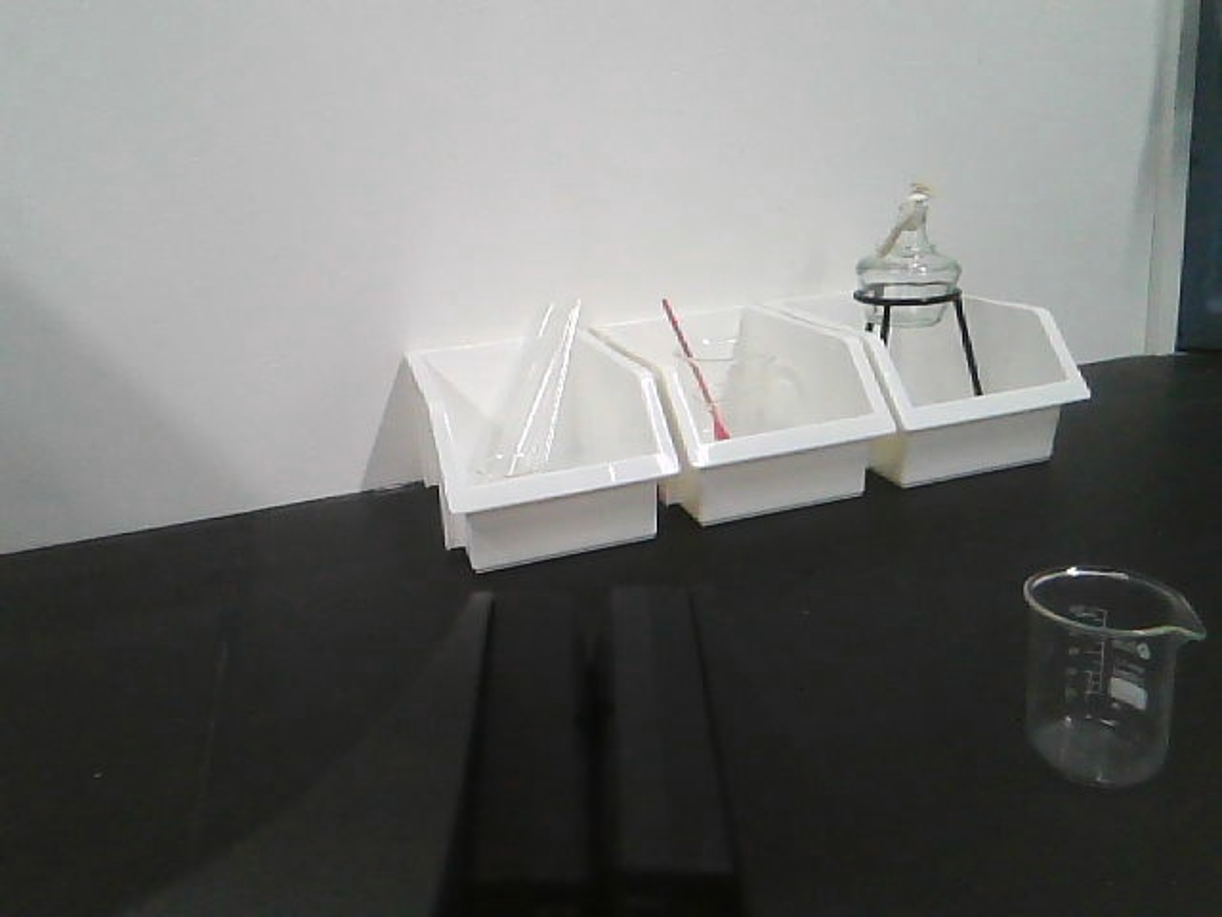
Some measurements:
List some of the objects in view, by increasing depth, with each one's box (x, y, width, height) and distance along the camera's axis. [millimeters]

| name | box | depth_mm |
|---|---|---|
| glass beaker | [1023, 565, 184, 222] | 363 |
| white plastic bin | [407, 332, 271, 239] | 703 |
| white plastic bin | [596, 308, 299, 217] | 713 |
| white plastic bin | [769, 294, 321, 193] | 732 |
| clear glass tube | [475, 302, 105, 178] | 767 |
| glass beaker | [676, 338, 124, 103] | 842 |

